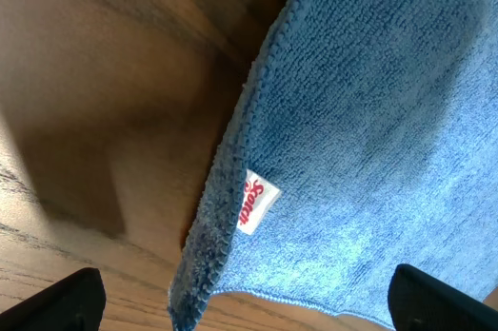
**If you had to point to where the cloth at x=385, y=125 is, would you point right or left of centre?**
Right.

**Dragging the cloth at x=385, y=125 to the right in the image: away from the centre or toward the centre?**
Away from the centre.

